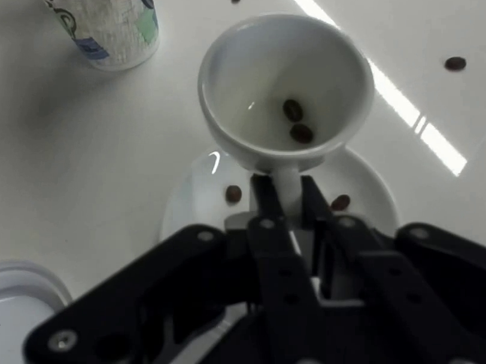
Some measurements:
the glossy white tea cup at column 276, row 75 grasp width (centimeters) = 6
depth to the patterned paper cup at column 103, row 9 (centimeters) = 26
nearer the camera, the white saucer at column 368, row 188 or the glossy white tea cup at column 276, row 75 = glossy white tea cup
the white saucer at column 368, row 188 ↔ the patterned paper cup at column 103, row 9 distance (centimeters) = 18
